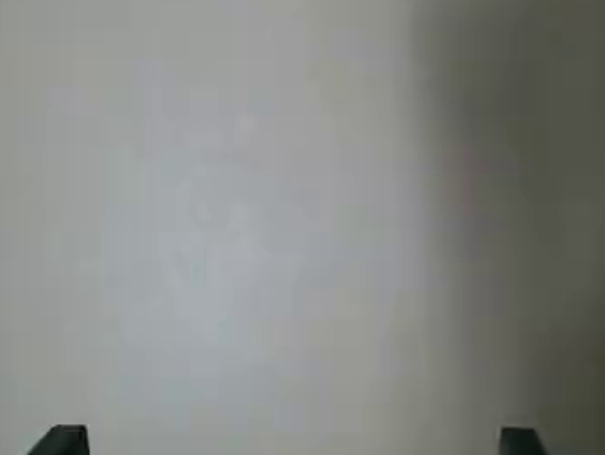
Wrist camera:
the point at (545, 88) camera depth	573 mm.
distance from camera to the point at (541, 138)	581 mm.
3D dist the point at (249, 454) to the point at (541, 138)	389 mm.
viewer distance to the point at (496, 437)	640 mm.
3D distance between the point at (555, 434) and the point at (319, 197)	311 mm.
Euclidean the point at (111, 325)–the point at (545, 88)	432 mm.
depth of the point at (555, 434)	636 mm.
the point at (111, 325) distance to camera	636 mm.
